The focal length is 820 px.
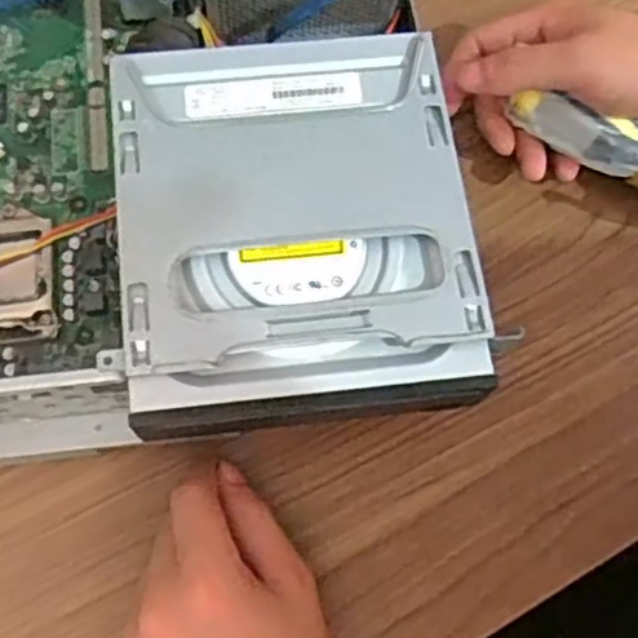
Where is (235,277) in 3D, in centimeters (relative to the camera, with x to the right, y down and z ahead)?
(-3.5, -1.8, 33.3)

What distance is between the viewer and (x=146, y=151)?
34.1cm

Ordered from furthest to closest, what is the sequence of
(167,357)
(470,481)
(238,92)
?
(470,481), (238,92), (167,357)

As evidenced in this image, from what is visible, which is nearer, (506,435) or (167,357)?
(167,357)

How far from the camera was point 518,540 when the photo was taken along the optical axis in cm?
38.6

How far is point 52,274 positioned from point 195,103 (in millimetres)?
115

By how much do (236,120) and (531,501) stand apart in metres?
0.221

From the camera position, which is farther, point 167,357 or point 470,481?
point 470,481

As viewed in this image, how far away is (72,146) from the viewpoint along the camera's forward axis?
0.424 meters

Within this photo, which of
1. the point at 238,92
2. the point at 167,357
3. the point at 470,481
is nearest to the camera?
the point at 167,357

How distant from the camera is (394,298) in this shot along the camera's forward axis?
13.11 inches

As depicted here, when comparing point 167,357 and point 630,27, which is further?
point 630,27

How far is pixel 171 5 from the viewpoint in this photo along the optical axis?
41.6 cm

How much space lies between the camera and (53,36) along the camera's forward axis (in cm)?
44.2

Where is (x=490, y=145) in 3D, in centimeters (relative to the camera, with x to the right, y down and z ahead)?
(9.2, -9.4, 44.0)

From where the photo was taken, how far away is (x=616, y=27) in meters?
0.387

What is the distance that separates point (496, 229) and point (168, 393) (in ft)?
0.682

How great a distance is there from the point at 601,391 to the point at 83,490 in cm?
25.4

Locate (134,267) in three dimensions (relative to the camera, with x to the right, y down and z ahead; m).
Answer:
(-0.075, -0.021, 0.327)

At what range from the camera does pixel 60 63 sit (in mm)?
437

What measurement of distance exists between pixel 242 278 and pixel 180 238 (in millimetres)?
30

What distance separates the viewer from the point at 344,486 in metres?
0.390

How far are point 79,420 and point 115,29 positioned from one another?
21.7 cm
